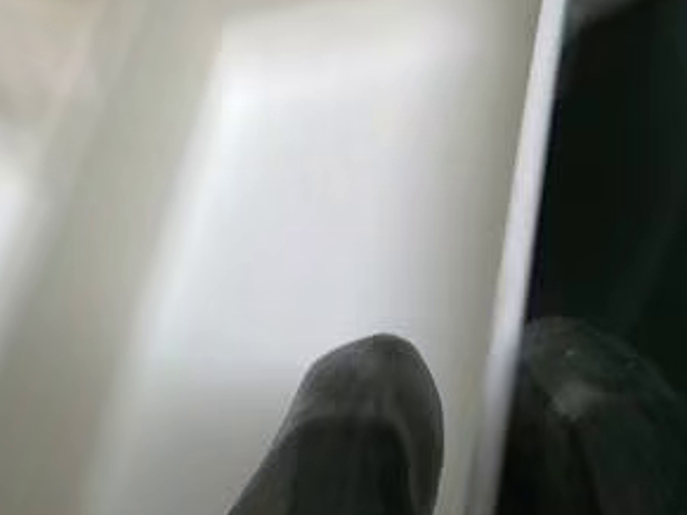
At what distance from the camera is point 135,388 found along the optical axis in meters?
0.159

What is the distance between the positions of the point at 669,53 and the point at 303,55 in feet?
0.221

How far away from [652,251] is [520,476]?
92 millimetres

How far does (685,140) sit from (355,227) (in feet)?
0.195

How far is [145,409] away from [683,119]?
0.342ft

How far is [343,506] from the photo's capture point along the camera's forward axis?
6.5cm

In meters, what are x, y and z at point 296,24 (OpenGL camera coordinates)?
(-0.009, 0.044, -0.185)

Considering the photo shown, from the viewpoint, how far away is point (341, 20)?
0.607 feet

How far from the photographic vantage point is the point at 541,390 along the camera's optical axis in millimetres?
76

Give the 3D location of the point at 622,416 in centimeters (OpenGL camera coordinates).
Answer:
(2.1, -1.2, -6.9)

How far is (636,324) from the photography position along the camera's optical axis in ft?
0.487

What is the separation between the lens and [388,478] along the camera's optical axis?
2.71 inches

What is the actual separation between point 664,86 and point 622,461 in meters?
0.120

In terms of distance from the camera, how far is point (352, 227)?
172 millimetres

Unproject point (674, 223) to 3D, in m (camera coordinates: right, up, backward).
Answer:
(0.055, 0.006, -0.156)

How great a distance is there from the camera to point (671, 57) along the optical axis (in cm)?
17.2

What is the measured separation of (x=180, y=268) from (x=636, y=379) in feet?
0.362

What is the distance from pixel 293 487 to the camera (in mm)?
68
